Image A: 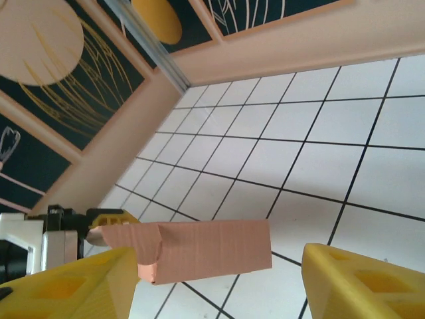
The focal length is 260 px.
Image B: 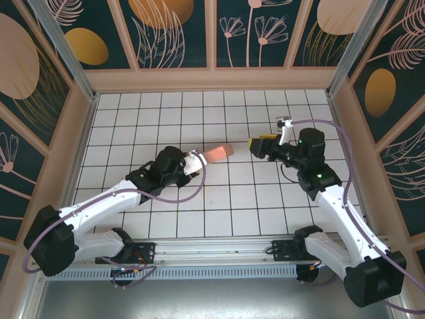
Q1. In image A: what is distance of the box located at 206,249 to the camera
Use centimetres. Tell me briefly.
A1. Somewhere near 19.3 cm.

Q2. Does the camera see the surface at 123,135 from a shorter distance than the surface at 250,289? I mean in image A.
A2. No.

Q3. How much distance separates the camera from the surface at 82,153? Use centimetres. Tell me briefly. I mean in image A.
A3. Depth: 76.0 cm.

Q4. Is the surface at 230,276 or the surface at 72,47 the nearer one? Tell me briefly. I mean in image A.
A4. the surface at 230,276

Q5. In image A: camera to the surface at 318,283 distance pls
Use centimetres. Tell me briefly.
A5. 7.9 cm from the camera.

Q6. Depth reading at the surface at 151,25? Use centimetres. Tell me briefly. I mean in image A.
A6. Looks like 79.7 cm.

